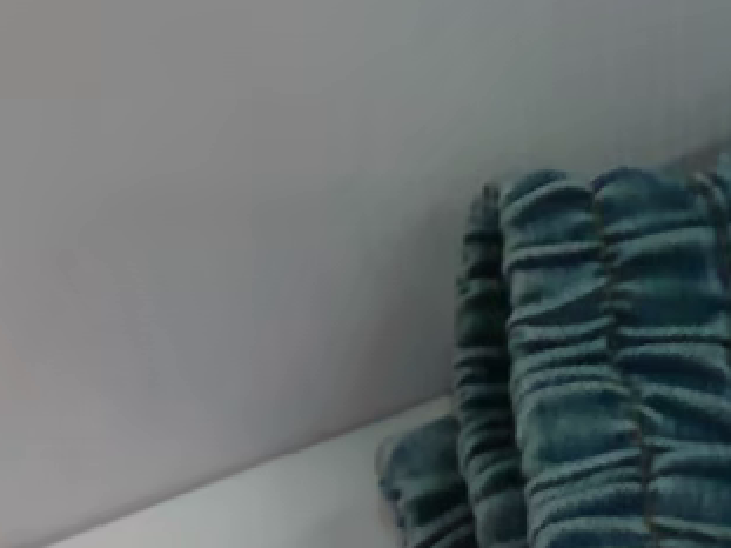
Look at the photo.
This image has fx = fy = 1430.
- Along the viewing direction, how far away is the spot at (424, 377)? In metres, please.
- 0.312 metres or so.
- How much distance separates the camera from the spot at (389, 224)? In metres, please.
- 0.277 metres.
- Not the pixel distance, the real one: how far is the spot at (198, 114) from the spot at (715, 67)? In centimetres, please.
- Best guess: 10.5 centimetres.
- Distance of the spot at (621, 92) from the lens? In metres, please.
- 0.277 metres from the camera.
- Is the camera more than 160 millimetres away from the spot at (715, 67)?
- Yes
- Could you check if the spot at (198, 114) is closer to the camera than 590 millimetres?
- Yes
